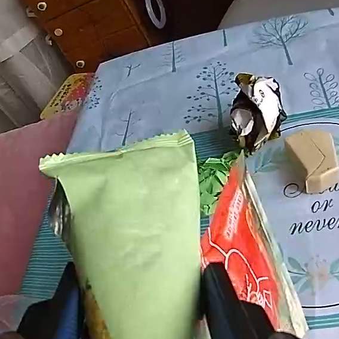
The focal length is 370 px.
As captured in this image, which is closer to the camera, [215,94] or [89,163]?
[89,163]

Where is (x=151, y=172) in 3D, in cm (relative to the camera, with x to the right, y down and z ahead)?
(-0.6, 0.1, 12.9)

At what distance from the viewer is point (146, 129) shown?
464 millimetres

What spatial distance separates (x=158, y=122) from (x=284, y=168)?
0.180 m

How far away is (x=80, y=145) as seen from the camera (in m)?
0.498

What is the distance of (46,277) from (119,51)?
110.6 cm

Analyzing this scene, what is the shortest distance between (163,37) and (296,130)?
109.2 cm

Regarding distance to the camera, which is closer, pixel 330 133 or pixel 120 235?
pixel 120 235

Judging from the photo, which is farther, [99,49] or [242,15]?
[99,49]

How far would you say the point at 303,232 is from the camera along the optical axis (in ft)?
0.998

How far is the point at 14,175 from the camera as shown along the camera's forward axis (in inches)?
29.52

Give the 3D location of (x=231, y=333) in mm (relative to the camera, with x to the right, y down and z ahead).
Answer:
(16, 41, 85)

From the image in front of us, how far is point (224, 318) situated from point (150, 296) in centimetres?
2.5

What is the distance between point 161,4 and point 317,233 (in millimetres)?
1225

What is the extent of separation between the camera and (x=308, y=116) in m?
0.377

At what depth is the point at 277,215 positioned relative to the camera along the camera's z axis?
1.064 feet

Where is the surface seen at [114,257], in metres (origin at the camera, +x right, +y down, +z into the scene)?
(-0.017, 0.027, 0.109)

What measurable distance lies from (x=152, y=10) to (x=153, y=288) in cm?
127.5

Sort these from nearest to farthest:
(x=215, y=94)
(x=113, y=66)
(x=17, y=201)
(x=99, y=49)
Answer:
(x=215, y=94), (x=113, y=66), (x=17, y=201), (x=99, y=49)

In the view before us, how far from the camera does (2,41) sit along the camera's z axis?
120.9 centimetres

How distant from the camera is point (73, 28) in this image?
1.257 meters

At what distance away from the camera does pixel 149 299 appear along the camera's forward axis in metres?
0.106

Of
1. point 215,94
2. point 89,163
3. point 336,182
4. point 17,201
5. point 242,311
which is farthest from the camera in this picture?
point 17,201
